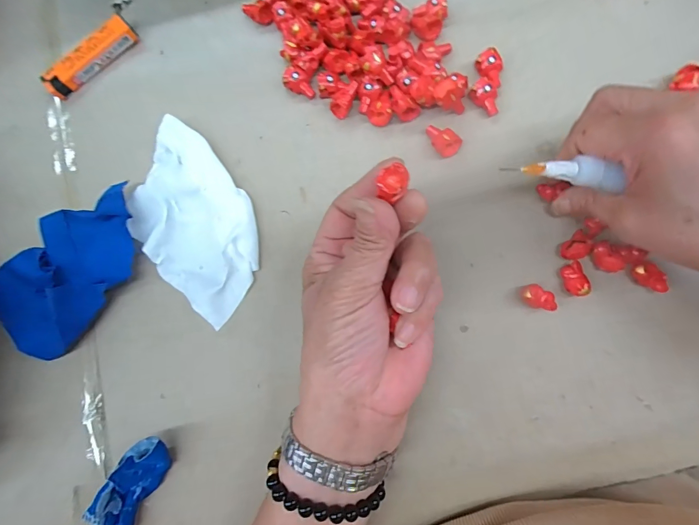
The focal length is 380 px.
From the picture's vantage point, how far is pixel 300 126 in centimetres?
27.9

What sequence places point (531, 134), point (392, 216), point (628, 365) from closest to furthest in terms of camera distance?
point (392, 216), point (628, 365), point (531, 134)

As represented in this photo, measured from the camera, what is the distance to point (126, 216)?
0.258m

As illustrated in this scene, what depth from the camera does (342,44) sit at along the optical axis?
27.1 cm

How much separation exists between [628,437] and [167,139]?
0.362 m

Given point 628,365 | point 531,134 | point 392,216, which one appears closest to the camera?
point 392,216

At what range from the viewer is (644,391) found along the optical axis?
22.8cm

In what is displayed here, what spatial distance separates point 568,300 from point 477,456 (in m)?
0.114

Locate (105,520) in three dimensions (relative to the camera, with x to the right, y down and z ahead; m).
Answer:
(-0.148, 0.157, 0.235)

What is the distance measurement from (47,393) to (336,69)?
30.9 centimetres

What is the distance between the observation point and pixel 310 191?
272 mm

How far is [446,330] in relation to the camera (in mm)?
247

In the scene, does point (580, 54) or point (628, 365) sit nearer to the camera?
point (628, 365)

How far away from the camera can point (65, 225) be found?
10.40 inches

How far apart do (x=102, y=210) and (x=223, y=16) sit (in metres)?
0.182

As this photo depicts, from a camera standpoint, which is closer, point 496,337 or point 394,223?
point 394,223

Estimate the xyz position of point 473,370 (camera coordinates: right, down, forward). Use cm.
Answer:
(8.0, 6.9, 24.1)

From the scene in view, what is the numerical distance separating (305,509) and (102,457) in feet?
0.519

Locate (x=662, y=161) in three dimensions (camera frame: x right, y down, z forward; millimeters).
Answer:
(142, -46, 169)

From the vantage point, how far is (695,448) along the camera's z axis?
223 mm

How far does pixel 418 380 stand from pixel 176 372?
0.167m

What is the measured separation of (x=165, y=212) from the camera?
10.58 inches

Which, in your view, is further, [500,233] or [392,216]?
[500,233]
